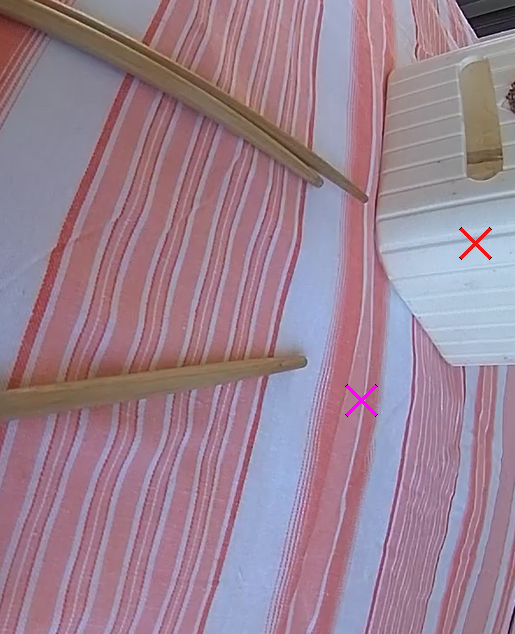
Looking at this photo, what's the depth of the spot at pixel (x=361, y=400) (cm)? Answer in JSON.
{"result_cm": 21.9}
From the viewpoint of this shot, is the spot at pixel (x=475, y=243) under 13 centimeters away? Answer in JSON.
{"result": false}
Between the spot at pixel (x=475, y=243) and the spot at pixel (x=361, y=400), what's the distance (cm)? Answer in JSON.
{"result_cm": 8.4}
